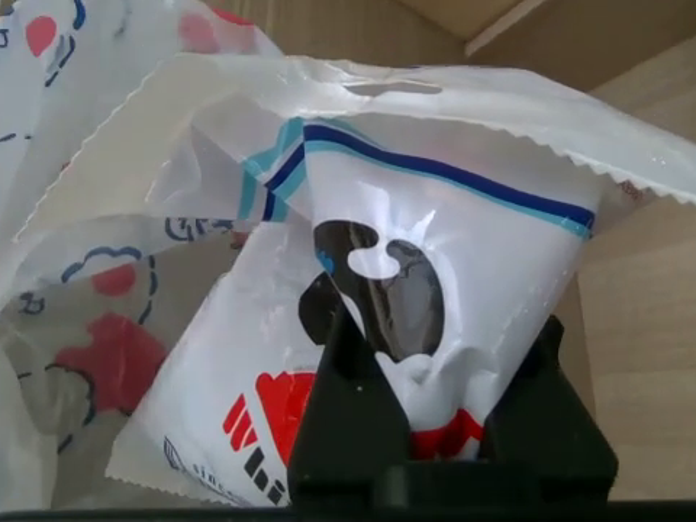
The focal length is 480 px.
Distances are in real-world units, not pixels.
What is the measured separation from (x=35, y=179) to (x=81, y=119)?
0.074 ft

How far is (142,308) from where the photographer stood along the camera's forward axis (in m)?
0.226

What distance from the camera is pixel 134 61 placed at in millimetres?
150

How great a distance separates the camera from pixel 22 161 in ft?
0.422

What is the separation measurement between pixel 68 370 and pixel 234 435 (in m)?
0.127

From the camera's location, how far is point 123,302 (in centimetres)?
22.0

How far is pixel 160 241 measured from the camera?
8.75 inches

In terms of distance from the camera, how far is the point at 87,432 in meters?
0.206

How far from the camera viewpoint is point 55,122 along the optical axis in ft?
0.443

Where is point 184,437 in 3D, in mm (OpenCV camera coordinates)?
(-42, 46, 126)

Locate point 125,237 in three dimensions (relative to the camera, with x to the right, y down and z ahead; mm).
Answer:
(-94, -10, 206)

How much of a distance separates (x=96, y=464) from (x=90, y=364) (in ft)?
0.138

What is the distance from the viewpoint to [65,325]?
20.5 cm

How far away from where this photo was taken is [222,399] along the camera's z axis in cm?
11.9

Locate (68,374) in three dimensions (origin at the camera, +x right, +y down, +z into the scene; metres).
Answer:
(-0.117, 0.048, 0.205)
